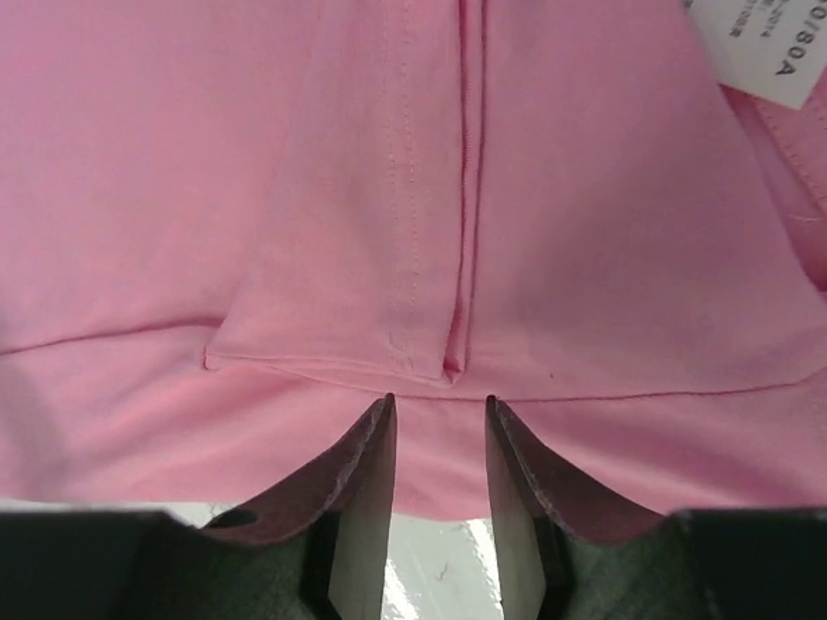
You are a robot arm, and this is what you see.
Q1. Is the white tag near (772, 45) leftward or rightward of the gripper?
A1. right

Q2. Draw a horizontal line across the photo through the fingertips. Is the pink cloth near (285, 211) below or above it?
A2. above

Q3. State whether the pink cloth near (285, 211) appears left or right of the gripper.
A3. left

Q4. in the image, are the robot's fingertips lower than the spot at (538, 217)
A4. yes

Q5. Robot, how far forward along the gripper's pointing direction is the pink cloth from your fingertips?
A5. 7.4 centimeters

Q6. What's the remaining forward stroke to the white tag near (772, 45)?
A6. 3.8 centimeters

